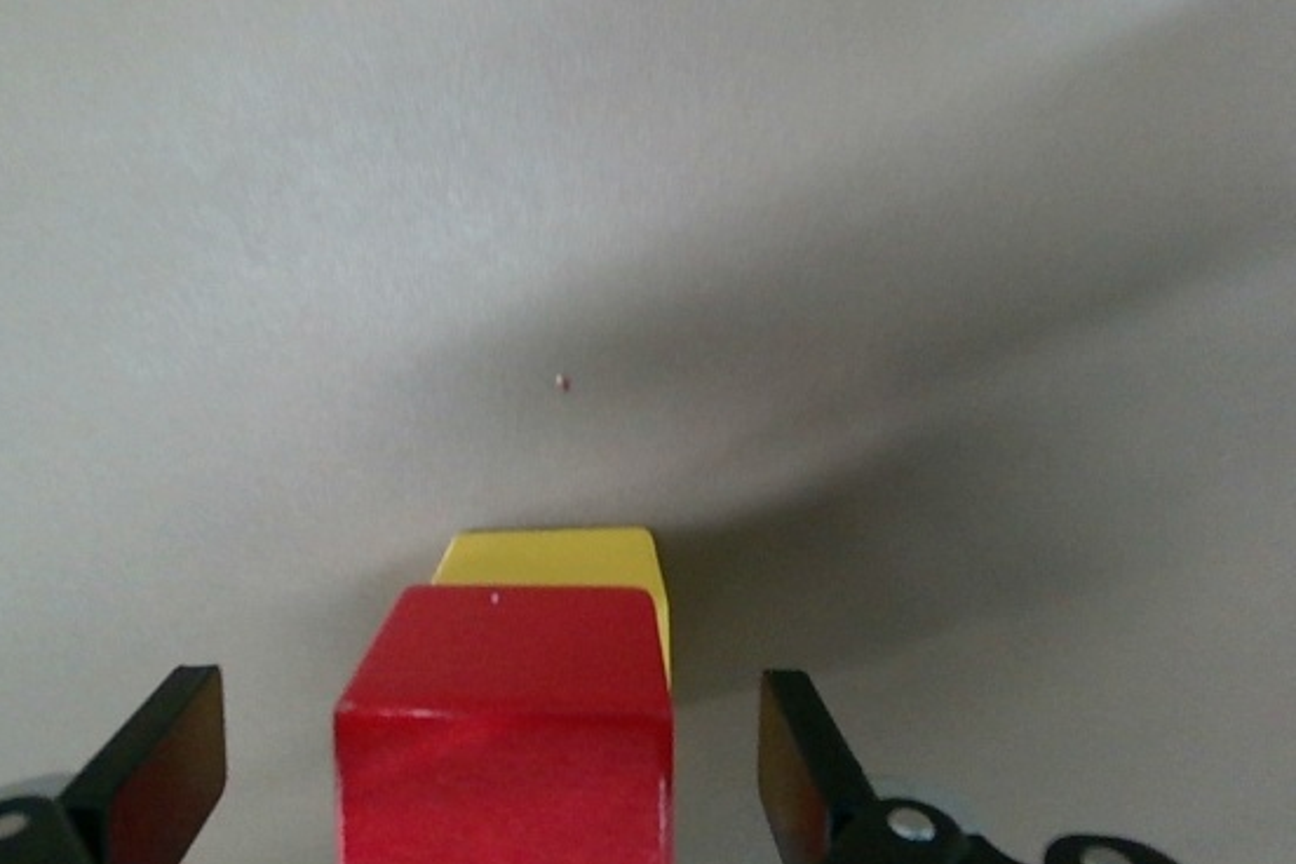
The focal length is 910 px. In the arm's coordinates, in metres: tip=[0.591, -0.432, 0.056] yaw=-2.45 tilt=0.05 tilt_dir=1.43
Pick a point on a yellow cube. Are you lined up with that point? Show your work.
Yellow cube: at (569, 555)
Spot straight below the gripper: (494, 689)
Gap right in the picture ≈ 0.012 m
Gap up in the picture ≈ 0.005 m
Picture right, in the arm's axes = (cos(yaw), sin(yaw)) = (cos(-2.45), sin(-2.45)) = (-0.770, -0.638)
Picture up, in the arm's axes = (-sin(yaw), cos(yaw)) = (0.638, -0.770)
Move = gap right × picture right + gap up × picture up = 0.012 × (-0.770, -0.638) + 0.005 × (0.638, -0.770) = (-0.006, -0.012) m
Goal = tip + move = (0.591, -0.432) + (-0.006, -0.012) = (0.585, -0.444) m
Distance to move = √((-0.006)² + (-0.012)²) = 0.013 m
Lined up (within 0.02 m)? 0.013 < 0.02, so yes
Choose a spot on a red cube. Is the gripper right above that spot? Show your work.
Red cube: at (501, 736)
Spot straight below the gripper: (494, 689)
Gap right in the picture ≈ 0.005 m
Gap up in the picture ≈ 0.010 m (as if seen from straight overhead; perspective puts the point's pixel below the landing spot)
Picture right, in the arm's axes = (cos(yaw), sin(yaw)) = (cos(-2.45), sin(-2.45)) = (-0.770, -0.638)
Picture up, in the arm's axes = (-sin(yaw), cos(yaw)) = (0.638, -0.770)
Move = gap right × picture right + gap up × picture up = 0.005 × (-0.770, -0.638) + 0.010 × (0.638, -0.770) = (0.003, -0.011) m
Goal = tip + move = (0.591, -0.432) + (0.003, -0.011) = (0.594, -0.443) m
Distance to move = √(0.003² + (-0.011)²) = 0.011 m
Lined up (within 0.02 m)? 0.011 < 0.02, so yes
